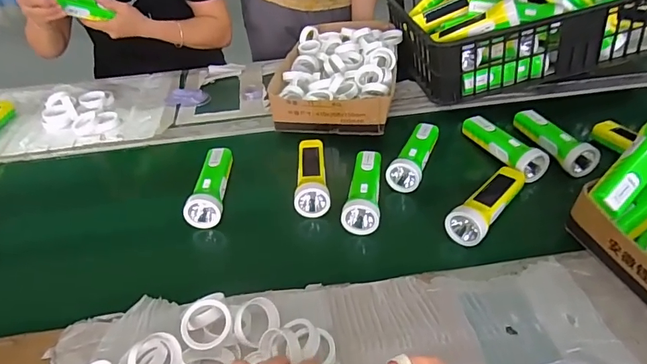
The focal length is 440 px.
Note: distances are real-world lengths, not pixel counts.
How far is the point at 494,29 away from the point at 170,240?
786mm

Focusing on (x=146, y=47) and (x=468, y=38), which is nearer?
(x=468, y=38)

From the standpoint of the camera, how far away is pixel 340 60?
0.83 m

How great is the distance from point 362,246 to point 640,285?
1.096 ft

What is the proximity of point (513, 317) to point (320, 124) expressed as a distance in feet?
1.37

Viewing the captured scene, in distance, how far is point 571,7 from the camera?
2.297ft

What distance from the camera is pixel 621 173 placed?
20.59 inches

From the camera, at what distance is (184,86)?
911mm

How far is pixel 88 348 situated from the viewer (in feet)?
1.59

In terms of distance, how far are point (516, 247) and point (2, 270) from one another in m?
0.82

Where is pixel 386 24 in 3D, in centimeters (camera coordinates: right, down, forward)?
(13.4, -33.2, 92.1)

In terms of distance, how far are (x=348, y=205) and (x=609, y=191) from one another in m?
0.32

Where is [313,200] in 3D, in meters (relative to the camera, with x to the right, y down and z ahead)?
(-0.015, 0.027, 0.631)

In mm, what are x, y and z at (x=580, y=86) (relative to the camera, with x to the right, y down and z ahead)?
(477, -178, 813)

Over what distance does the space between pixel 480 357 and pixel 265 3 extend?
32.99 inches

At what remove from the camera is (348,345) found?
18.67 inches

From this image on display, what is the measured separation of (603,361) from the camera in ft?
1.48

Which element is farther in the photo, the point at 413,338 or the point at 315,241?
the point at 315,241

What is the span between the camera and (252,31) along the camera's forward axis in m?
1.03

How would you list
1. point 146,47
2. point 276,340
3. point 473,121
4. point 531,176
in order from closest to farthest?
point 276,340 → point 531,176 → point 473,121 → point 146,47

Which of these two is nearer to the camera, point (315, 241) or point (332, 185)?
point (315, 241)

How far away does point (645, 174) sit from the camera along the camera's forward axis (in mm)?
529

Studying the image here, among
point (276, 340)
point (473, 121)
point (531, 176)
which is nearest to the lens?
point (276, 340)
